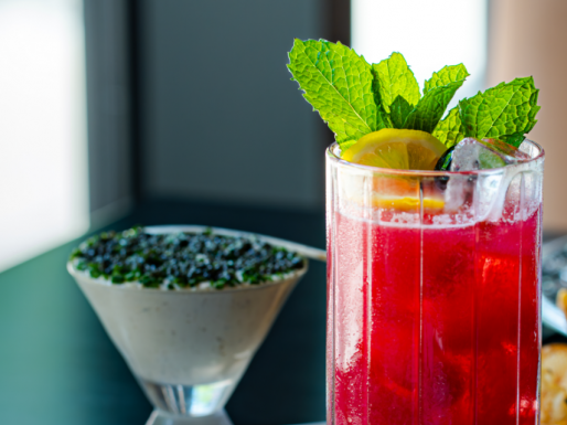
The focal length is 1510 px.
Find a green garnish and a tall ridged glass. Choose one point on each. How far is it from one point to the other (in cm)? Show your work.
Green garnish: pixel (403, 97), depth: about 45.4 cm
Tall ridged glass: pixel (432, 405), depth: about 44.9 cm
Gap in the image plane: about 9.3 cm
Depth gap = 45.4 - 44.9 = 0.5 cm
Distance = sqrt(gap in the image plane^2 + depth gap^2) = sqrt(9.3^2 + 0.5^2) = 9.3 cm
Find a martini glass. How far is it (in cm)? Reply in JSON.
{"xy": [189, 385], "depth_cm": 63.6}
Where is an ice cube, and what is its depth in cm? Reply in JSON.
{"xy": [483, 155], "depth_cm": 43.5}
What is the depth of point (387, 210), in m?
0.44
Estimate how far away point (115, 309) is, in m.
0.61
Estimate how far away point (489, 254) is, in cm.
44.5
